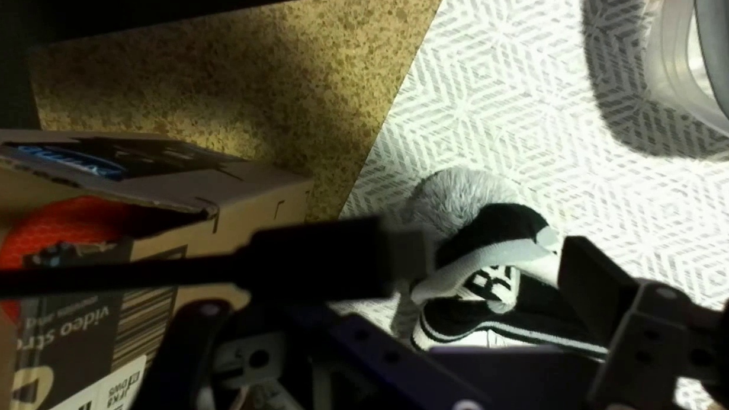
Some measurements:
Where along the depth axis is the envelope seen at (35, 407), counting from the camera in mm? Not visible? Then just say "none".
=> none
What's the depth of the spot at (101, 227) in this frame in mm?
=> Close to 278 mm.
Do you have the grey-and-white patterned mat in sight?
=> yes
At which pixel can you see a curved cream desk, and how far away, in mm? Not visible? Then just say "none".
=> none
